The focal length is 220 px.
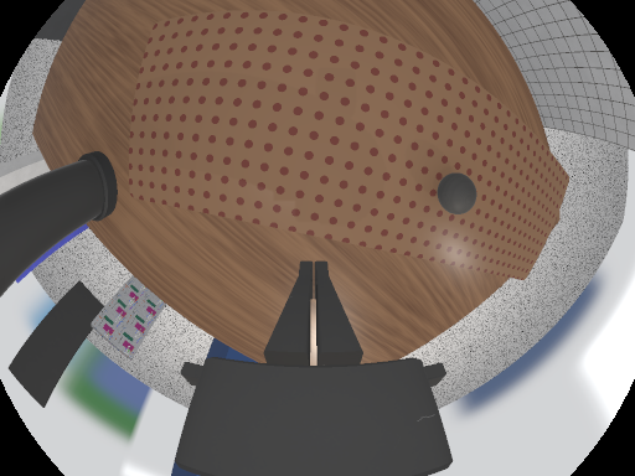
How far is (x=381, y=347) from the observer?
0.302m

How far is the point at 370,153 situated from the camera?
0.176 metres

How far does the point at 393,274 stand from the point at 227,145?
0.219 metres

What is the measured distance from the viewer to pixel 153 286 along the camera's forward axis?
9.59 inches

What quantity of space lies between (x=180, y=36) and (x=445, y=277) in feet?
1.336

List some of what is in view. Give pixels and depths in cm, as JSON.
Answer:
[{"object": "ball", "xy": [457, 193], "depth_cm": 15.6}]

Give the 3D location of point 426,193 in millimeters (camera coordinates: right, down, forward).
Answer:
(108, -44, 193)

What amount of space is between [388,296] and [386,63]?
25.3 cm

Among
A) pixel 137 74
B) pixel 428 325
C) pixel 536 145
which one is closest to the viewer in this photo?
pixel 137 74

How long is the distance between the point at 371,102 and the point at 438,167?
0.295ft

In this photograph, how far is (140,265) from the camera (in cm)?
22.7

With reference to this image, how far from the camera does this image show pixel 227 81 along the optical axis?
0.142 meters

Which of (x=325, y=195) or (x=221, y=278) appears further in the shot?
(x=221, y=278)

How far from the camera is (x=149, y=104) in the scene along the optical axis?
14.1 cm

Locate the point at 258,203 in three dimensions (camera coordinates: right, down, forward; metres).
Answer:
(-0.055, -0.032, 0.195)

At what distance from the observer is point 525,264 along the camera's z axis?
0.242 metres

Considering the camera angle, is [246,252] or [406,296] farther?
[406,296]

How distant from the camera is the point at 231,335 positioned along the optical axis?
0.929 feet
